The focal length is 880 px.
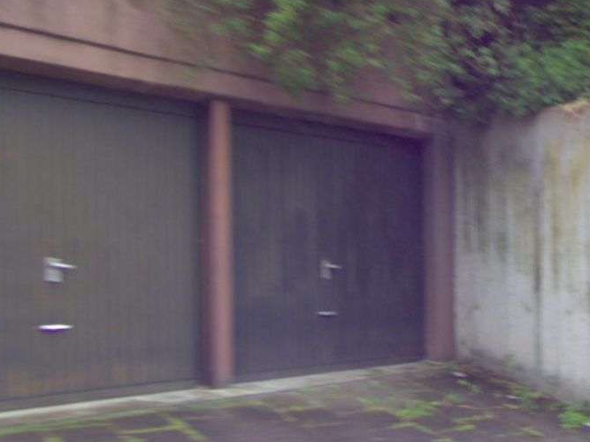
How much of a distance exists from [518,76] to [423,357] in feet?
9.76

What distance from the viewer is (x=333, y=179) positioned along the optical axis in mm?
8309

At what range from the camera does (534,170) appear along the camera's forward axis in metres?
7.78

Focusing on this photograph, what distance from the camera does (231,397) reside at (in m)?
6.81

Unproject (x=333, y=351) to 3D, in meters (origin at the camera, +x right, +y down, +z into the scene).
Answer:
(0.36, 1.17, 8.15)

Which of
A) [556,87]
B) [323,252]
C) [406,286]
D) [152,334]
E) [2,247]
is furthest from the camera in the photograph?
[406,286]

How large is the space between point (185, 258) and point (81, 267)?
864 mm

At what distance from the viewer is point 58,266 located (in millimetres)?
6558

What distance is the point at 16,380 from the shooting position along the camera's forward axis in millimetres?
6335

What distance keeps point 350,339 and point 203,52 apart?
291cm

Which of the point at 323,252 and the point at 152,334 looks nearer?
the point at 152,334

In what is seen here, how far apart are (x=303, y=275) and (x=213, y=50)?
82.2 inches

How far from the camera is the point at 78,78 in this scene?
6.72m

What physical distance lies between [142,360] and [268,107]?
2292 millimetres

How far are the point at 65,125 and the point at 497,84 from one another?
3815 mm

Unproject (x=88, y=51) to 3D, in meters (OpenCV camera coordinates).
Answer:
(-1.40, -1.13, 6.55)

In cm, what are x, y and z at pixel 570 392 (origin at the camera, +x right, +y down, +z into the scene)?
(238, 143, 726)

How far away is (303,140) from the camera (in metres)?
8.15

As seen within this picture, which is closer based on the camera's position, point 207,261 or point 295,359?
point 207,261

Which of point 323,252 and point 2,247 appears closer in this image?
point 2,247

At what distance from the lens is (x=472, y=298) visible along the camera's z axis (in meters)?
8.75

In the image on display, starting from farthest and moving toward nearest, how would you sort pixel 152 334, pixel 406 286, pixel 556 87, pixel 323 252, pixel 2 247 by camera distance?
1. pixel 406 286
2. pixel 323 252
3. pixel 556 87
4. pixel 152 334
5. pixel 2 247

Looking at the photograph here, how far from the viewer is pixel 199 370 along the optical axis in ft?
23.9
